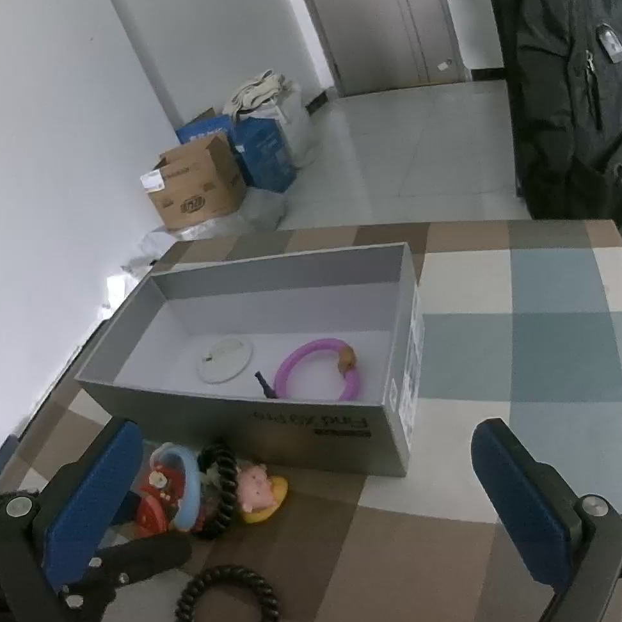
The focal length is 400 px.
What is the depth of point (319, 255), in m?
0.21
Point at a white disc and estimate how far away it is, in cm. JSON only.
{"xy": [228, 356], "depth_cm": 26.5}
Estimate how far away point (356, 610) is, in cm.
12.7
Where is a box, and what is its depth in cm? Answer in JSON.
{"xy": [196, 183], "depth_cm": 111.1}
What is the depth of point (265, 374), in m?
0.25
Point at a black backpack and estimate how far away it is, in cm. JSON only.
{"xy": [580, 119], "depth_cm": 29.7}
